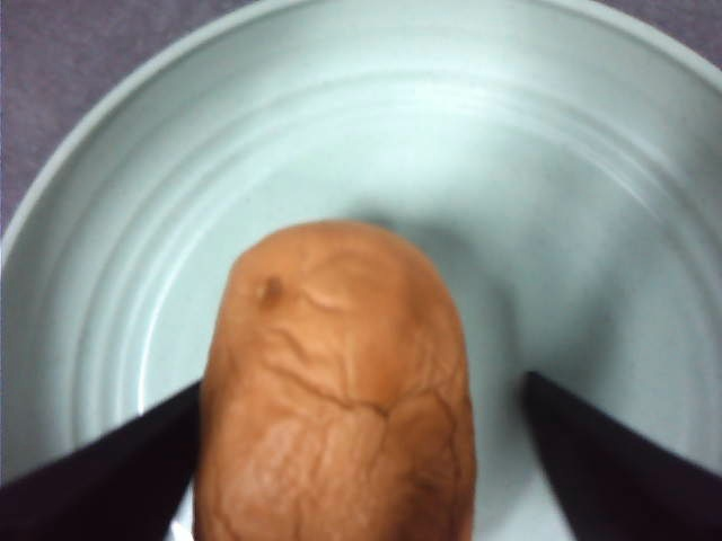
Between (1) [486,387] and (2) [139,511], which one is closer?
(2) [139,511]

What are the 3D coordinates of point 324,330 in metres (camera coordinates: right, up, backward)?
(-0.008, -0.010, -0.083)

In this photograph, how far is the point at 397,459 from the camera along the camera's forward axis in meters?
0.08

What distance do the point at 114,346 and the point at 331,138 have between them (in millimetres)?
78

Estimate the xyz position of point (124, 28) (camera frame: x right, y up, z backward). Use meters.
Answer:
(-0.072, 0.071, -0.151)

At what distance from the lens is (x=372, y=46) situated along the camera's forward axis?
0.13 m

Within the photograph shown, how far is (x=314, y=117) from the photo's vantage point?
13.2cm

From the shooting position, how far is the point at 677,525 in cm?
6.8

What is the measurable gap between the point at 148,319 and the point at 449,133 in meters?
0.09

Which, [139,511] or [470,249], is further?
[470,249]

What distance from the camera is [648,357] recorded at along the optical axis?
0.12 m

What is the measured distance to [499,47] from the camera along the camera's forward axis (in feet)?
0.40

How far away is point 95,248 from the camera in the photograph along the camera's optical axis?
130mm

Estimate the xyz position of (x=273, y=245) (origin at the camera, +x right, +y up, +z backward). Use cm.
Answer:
(-1.8, 0.5, -9.6)

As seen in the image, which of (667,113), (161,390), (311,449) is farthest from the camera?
(161,390)

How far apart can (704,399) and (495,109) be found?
8.5cm

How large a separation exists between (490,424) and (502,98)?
0.08 m

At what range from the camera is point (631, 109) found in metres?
0.12

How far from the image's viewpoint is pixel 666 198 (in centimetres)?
12.0

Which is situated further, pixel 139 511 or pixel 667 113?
pixel 667 113

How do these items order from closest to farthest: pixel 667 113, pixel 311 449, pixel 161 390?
pixel 311 449 < pixel 667 113 < pixel 161 390
